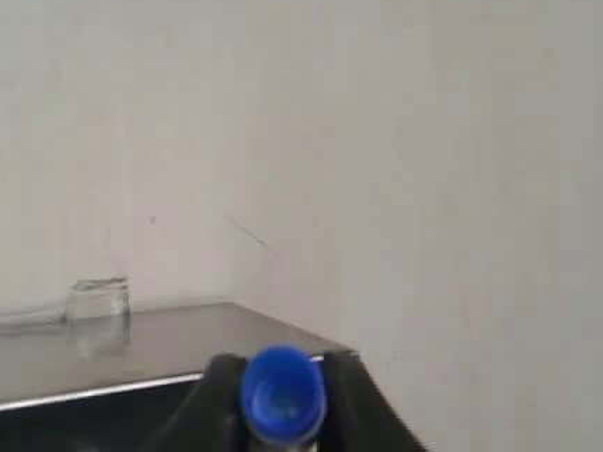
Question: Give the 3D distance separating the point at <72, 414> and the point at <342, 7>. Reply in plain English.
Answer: I get 17.8 centimetres.

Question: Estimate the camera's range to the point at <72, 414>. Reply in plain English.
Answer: The camera is 12.9 centimetres from the point at <72, 414>.

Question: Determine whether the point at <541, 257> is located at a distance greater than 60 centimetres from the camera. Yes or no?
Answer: no

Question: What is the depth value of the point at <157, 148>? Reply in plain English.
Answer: I'd estimate 22.4 centimetres.

